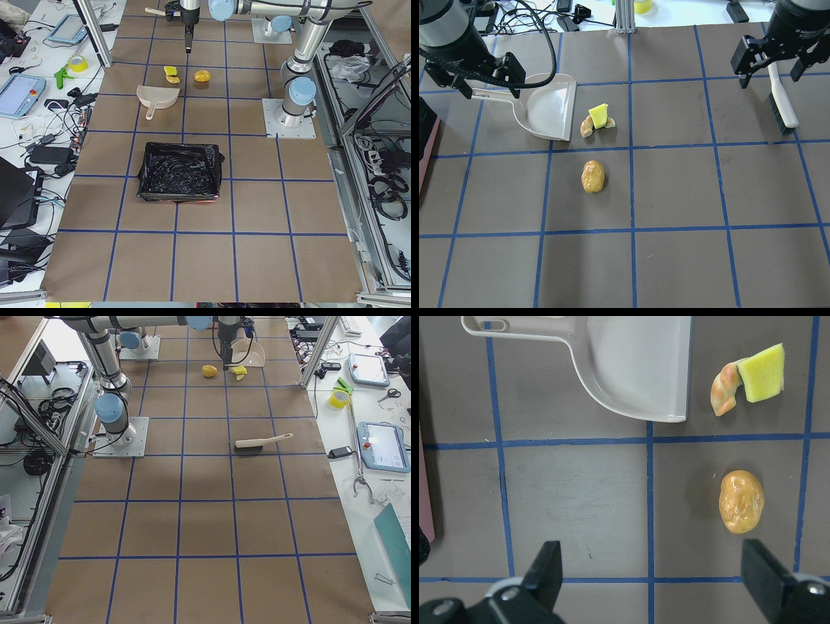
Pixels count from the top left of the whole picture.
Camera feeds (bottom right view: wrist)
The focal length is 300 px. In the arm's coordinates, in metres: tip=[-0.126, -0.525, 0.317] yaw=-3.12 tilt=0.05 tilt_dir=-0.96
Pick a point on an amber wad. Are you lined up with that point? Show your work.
Amber wad: pixel (741, 500)
Where the gripper would land: (646, 459)
Offset right in the image ≈ 0.135 m
Offset up in the image ≈ -0.056 m
Image right, in the arm's axes = (cos(yaw), sin(yaw)) = (cos(-3.12), sin(-3.12)) = (-1.000, -0.022)
Image up, in the arm's axes = (-sin(yaw), cos(yaw)) = (0.022, -1.000)
Move = offset right × image right + offset up × image up = 0.135 × (-1.000, -0.022) + (-0.056) × (0.022, -1.000) = (-0.136, 0.053) m
Goal = tip + move = (-0.126, -0.525) + (-0.136, 0.053) = (-0.262, -0.472) m
Distance to move = √((-0.136)² + 0.053²) = 0.146 m
Lined up (within 0.02 m)? 0.146 ≥ 0.02, so no
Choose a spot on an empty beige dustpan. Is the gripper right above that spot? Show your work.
Empty beige dustpan: pixel (636, 360)
Where the gripper would land: (646, 459)
Offset right in the image ≈ -0.014 m
Offset up in the image ≈ 0.150 m
Image right, in the arm's axes = (cos(yaw), sin(yaw)) = (cos(-3.12), sin(-3.12)) = (-1.000, -0.022)
Image up, in the arm's axes = (-sin(yaw), cos(yaw)) = (0.022, -1.000)
Move = offset right × image right + offset up × image up = -0.014 × (-1.000, -0.022) + 0.150 × (0.022, -1.000) = (0.017, -0.150) m
Goal = tip + move = (-0.126, -0.525) + (0.017, -0.150) = (-0.109, -0.675) m
Distance to move = √(0.017² + (-0.150)²) = 0.151 m
Lined up (within 0.02 m)? 0.151 ≥ 0.02, so no
